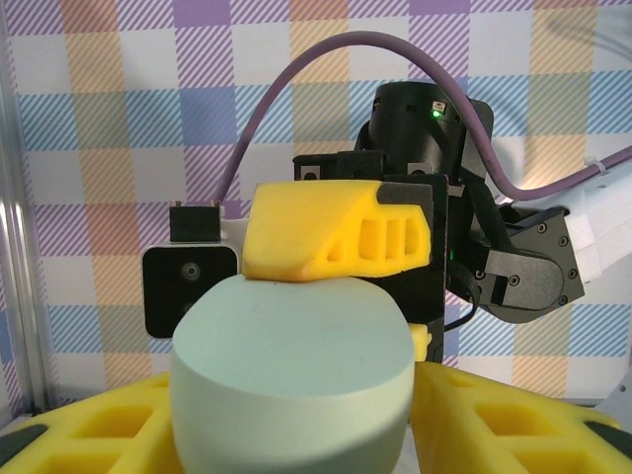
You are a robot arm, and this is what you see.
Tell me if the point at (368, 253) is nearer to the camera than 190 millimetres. Yes.
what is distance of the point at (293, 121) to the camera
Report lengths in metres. Around 0.603 metres.
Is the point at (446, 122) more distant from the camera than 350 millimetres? No.
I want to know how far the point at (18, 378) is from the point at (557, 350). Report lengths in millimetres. Around 909 millimetres.
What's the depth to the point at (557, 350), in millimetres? Around 629 millimetres.
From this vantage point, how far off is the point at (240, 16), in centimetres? Around 58.1 centimetres.
